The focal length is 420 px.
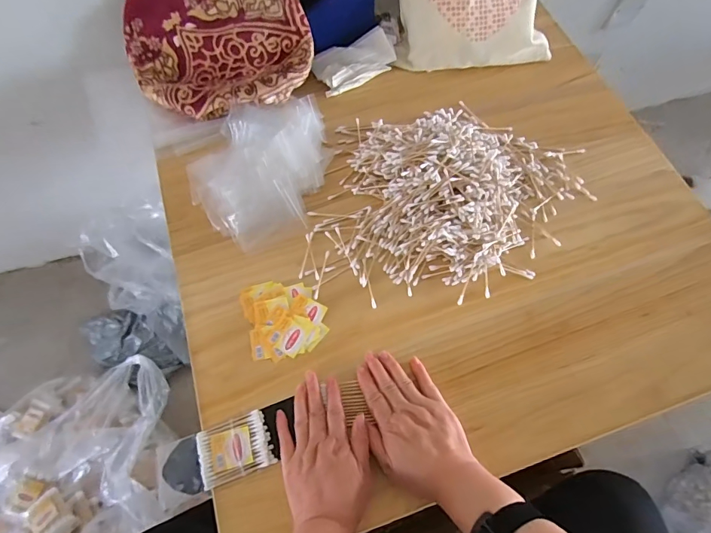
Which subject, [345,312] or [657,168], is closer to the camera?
[345,312]

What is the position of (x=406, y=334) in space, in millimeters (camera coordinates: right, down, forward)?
(66, 88, 543)

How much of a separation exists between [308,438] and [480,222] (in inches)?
13.69

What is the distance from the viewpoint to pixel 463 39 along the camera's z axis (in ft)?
2.247

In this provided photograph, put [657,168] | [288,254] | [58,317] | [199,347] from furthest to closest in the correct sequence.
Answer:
[58,317] → [657,168] → [288,254] → [199,347]

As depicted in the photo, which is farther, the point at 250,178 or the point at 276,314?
the point at 250,178

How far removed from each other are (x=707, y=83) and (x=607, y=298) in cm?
103.7

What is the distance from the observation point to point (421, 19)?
0.691 m

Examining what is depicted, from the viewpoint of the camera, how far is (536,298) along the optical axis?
1.860ft

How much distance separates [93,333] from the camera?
1011mm

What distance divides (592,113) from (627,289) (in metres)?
0.325

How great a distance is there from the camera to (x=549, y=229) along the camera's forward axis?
613mm

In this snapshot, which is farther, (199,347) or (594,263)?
(594,263)

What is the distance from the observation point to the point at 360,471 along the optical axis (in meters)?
0.441

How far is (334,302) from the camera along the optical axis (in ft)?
1.820

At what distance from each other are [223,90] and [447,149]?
1.124ft

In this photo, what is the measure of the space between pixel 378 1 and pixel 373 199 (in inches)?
14.88

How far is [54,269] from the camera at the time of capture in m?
1.102

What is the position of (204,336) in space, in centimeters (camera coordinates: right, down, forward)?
(-19.1, 8.9, 52.9)

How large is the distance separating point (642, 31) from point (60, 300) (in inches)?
70.74

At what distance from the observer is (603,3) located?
980 mm

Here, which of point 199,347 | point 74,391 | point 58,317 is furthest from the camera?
point 58,317

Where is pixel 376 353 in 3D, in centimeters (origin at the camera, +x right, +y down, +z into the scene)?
(2.6, 10.8, 52.2)
